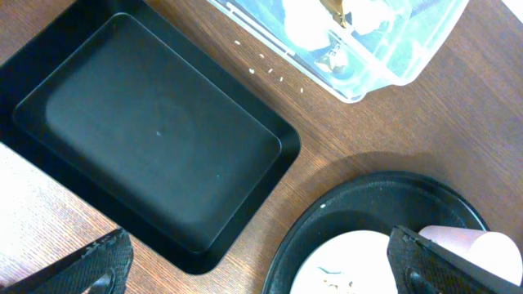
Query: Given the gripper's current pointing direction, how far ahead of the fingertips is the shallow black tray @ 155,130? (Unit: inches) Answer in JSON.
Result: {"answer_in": 8.2}
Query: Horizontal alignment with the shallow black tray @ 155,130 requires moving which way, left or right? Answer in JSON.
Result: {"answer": "left"}
